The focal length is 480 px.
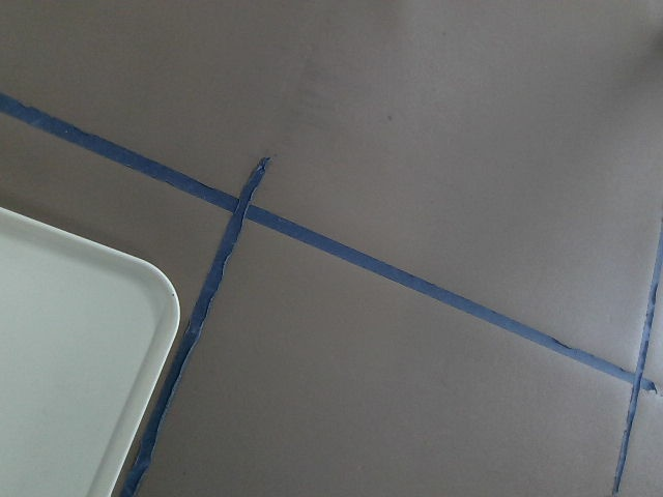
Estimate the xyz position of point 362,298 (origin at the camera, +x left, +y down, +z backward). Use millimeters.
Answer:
(-22, 34, -346)

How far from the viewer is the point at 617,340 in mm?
446

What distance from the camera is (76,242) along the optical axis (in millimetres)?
270

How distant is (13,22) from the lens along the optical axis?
0.27 m

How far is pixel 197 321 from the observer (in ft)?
0.98

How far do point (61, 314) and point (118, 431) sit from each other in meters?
0.07

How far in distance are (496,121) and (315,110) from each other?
164mm

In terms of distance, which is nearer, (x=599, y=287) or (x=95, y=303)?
(x=95, y=303)

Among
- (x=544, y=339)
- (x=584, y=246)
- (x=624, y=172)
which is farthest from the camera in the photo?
(x=624, y=172)

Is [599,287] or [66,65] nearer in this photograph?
[66,65]

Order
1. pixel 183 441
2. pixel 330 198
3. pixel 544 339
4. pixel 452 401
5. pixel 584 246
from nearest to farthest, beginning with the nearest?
pixel 183 441 < pixel 330 198 < pixel 452 401 < pixel 544 339 < pixel 584 246

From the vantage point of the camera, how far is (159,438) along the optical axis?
11.27 inches

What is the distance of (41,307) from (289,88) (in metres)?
0.21

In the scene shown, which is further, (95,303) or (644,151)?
(644,151)

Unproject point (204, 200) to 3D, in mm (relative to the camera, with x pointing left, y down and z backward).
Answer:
(81, -32, -307)

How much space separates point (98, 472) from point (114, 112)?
209 millimetres

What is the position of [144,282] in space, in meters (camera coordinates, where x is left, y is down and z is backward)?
(0.111, 0.018, -0.284)

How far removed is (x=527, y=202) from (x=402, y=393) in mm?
197

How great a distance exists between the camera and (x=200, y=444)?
29.5cm

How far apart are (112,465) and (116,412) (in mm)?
29

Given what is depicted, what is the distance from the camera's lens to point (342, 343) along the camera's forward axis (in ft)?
1.11

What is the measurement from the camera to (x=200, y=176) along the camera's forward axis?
307 mm

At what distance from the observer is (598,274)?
0.44 metres
